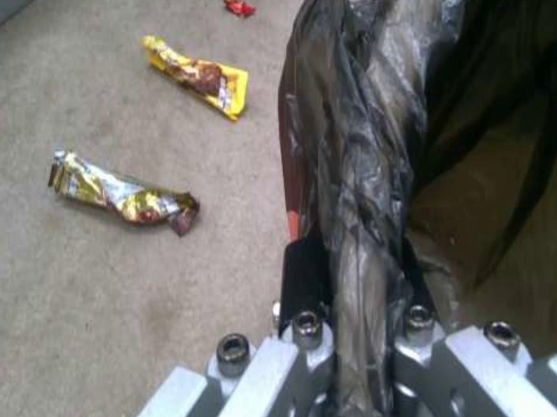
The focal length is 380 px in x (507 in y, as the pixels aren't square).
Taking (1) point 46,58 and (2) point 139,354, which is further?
(1) point 46,58

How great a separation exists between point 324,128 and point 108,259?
1.516 feet

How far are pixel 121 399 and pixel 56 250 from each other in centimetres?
17.5

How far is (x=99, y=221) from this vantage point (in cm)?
54.9

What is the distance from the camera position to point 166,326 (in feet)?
1.63

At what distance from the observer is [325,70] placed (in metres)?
0.14

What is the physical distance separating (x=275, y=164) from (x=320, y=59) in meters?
0.55

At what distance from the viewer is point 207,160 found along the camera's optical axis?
0.66m

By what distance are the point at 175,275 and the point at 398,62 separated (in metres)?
0.46

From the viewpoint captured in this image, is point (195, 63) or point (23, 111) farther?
point (195, 63)

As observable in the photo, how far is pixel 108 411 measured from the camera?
1.425ft

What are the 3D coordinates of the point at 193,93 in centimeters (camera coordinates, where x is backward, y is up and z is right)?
(-74.7, 16.1, -15.8)

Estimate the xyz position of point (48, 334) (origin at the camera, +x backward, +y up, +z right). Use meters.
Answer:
(-0.459, -0.108, -0.261)

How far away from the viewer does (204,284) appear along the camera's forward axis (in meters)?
0.53

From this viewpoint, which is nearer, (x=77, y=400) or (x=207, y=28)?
(x=77, y=400)

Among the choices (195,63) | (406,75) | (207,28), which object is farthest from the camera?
(207,28)

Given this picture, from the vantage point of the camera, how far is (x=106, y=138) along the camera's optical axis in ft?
2.08

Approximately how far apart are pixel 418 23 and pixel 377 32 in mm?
15

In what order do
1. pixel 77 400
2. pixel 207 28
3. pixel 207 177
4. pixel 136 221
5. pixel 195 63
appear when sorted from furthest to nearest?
pixel 207 28 → pixel 195 63 → pixel 207 177 → pixel 136 221 → pixel 77 400

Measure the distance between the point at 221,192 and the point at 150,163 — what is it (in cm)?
11.5

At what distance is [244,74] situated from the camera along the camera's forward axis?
733 millimetres

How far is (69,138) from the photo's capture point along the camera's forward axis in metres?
0.62

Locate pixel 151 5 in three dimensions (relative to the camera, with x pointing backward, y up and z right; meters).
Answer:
(-0.868, 0.329, -0.273)
